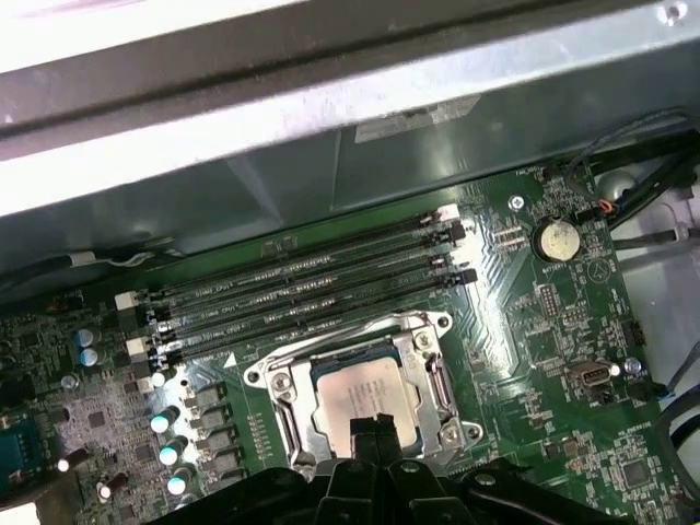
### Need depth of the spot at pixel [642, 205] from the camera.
Approximately 22.7 centimetres

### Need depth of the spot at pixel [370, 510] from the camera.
Approximately 8.5 centimetres

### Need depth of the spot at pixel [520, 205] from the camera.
Approximately 21.4 centimetres

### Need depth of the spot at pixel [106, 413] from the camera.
Approximately 20.0 centimetres

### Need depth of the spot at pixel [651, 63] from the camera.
Approximately 11.3 centimetres

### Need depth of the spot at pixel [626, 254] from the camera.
Approximately 23.6 centimetres

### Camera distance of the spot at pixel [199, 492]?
Approximately 20.1 centimetres

